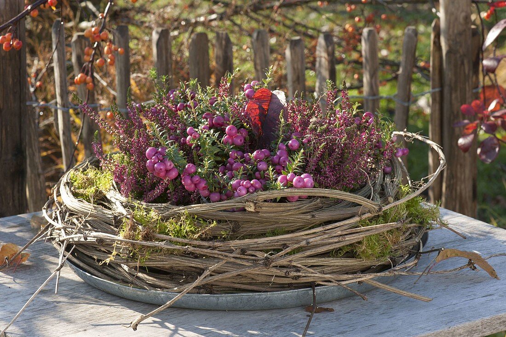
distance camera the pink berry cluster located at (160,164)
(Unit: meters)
0.773 m
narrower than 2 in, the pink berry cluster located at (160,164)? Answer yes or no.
Yes
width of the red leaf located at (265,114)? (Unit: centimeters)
3.4 cm
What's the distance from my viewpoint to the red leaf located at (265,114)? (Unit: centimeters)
84.2 cm
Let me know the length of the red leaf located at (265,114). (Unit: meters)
0.058 m
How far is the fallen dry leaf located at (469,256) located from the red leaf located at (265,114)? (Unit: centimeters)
25.7 cm
